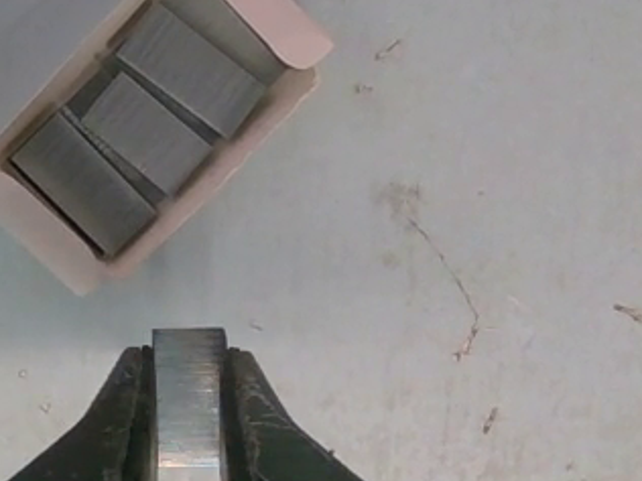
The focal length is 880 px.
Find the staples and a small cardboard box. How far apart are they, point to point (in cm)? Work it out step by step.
Staples: at (147, 126), depth ≈ 16.6 cm
Small cardboard box: at (35, 214), depth ≈ 16.1 cm
Difference in the image plane ≈ 2.6 cm
Depth difference = 16.6 − 16.1 = 0.5 cm
Straight-line distance = √(difference in the image plane² + depth difference²) = √(2.6² + 0.5²) = 2.6 cm
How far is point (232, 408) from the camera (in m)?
0.11
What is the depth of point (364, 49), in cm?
17.0
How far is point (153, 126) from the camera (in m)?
0.17
